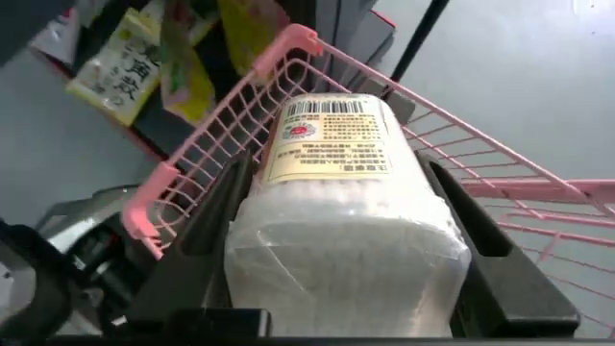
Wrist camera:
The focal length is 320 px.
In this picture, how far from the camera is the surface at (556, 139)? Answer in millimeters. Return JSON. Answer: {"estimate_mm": 1196}
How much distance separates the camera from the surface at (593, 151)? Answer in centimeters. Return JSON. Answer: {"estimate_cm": 118.5}
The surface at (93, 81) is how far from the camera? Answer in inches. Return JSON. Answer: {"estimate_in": 21.8}
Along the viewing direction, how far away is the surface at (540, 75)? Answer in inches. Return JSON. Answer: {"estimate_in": 48.5}
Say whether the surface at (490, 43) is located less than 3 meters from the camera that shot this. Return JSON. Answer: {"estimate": true}
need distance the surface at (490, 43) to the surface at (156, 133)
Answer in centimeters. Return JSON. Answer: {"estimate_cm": 130.2}
